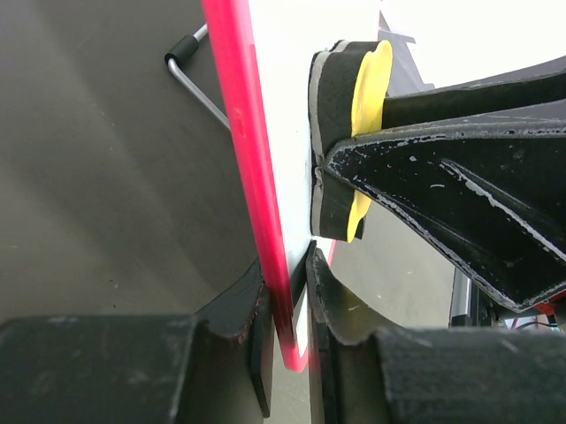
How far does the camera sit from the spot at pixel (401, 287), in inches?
13.2 in
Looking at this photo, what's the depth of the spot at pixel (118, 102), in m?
0.168 m
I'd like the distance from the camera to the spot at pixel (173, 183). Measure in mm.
178 mm
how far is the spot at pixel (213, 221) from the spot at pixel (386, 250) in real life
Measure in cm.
20.1 cm
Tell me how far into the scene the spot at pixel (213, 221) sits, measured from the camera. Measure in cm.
18.9 cm
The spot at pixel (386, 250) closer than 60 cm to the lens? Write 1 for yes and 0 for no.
1
